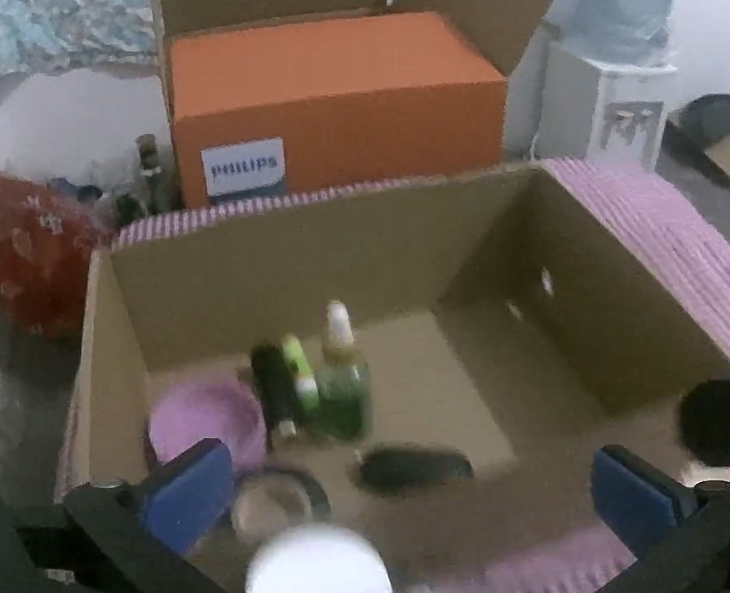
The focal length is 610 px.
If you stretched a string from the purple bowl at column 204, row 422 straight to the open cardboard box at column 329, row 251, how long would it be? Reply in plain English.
The actual distance between the purple bowl at column 204, row 422 and the open cardboard box at column 329, row 251 is close to 133 mm.
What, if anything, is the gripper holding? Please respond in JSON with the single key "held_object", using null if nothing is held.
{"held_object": null}
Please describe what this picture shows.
A gripper with two jaws is positioned over an open cardboard box containing several small items, with more objects in the room behind it.
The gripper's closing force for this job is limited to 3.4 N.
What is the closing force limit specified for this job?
3.4 N
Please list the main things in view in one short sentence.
In view are an open cardboard box, a pink-purple bowl, a green bottle with a white top, some dark objects, a ring-shaped item, an orange box, striped fabric and a water dispenser.
